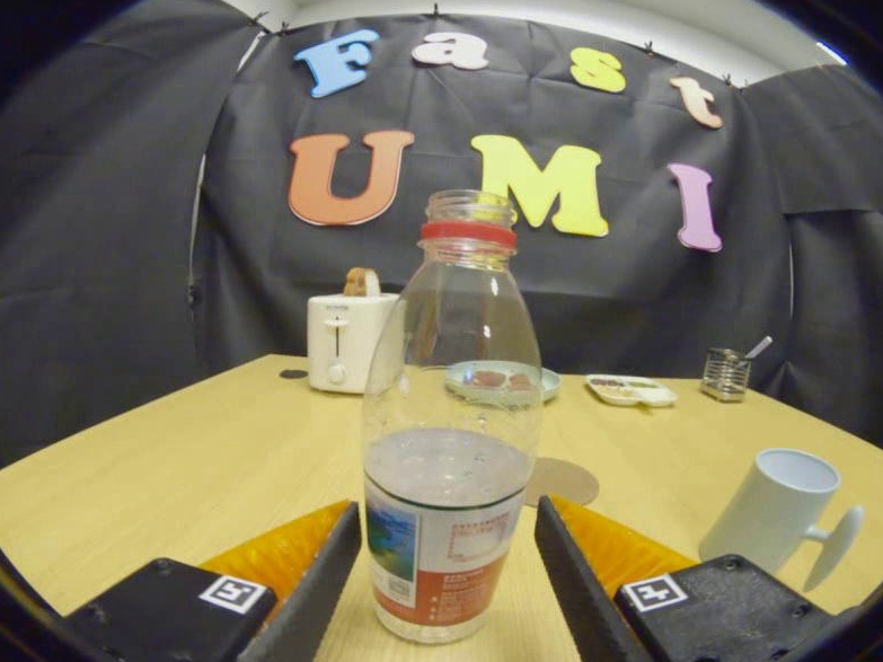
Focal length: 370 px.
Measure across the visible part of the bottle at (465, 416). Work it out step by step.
Physical size ≈ 5.8 cm
Edges: (363, 416), (540, 416)
Apparent size = 540 - 363 = 177 px
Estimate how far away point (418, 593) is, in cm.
11.8
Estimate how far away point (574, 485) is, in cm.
28.8
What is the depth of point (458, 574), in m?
0.115
